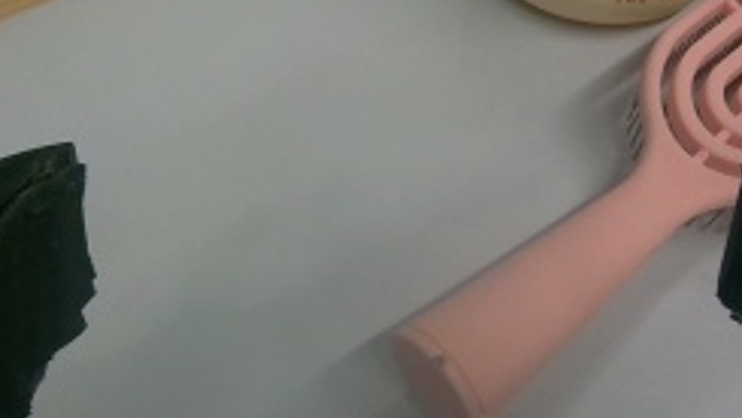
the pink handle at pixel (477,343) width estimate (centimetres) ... 2.4
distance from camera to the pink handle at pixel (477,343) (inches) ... 6.1
